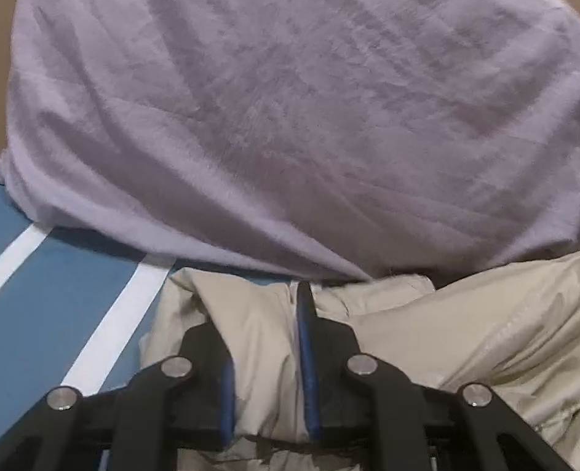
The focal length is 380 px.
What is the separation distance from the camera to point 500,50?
23.9 cm

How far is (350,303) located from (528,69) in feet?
0.804

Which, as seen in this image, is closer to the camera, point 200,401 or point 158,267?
point 200,401

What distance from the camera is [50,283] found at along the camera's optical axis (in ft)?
0.914

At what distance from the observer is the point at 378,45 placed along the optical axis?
0.240 m

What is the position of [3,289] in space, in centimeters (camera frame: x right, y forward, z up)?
(-24.7, 25.9, -5.3)

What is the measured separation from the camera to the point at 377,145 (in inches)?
10.63

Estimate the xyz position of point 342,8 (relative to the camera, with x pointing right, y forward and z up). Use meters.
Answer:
(0.039, 0.230, 0.158)

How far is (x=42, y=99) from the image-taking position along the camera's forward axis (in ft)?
0.896

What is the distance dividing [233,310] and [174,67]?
0.720 ft

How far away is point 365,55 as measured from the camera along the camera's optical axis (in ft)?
0.796

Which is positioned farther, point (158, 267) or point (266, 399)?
point (158, 267)

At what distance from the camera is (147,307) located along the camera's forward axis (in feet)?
0.945

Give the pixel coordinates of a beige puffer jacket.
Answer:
(547, 354)

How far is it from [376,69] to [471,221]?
15.1cm

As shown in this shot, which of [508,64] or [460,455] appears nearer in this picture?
[460,455]

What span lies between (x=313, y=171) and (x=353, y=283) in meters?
0.113

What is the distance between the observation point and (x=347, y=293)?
1.029ft
